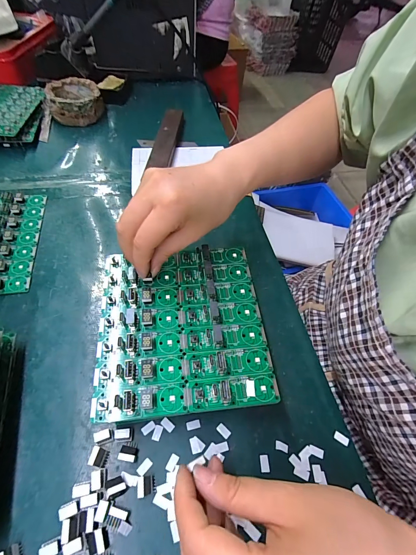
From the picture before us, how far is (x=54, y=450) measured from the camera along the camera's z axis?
0.732ft

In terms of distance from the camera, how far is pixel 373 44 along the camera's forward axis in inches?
9.56

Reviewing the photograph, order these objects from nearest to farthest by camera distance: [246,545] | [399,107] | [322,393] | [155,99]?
[246,545] < [399,107] < [322,393] < [155,99]

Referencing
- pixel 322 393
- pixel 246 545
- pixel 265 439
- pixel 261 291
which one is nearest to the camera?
pixel 246 545

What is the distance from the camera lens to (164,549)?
0.652 feet

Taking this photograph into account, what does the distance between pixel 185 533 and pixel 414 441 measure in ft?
0.489

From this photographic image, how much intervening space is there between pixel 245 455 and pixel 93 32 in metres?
0.655

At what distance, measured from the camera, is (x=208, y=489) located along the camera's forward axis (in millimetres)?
160

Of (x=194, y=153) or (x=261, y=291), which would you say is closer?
(x=261, y=291)

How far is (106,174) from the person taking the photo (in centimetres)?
41.4

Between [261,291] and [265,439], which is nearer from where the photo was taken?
[265,439]

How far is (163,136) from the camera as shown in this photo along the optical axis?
0.439 m

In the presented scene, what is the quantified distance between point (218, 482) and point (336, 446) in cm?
12.5

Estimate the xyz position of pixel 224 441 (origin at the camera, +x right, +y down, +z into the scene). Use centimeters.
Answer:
(1.4, 13.4, 23.4)

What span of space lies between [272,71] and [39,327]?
276.6 centimetres

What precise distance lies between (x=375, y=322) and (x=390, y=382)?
0.136ft

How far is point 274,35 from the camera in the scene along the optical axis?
7.144ft

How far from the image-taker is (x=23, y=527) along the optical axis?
19.6cm

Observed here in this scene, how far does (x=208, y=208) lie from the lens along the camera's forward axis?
234mm

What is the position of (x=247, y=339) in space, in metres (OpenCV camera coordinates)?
(0.033, 0.052, 0.241)

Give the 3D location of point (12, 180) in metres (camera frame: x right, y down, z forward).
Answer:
(-0.267, -0.132, 0.392)

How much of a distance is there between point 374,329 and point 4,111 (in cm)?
56.5

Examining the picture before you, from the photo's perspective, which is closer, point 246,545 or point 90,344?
point 246,545
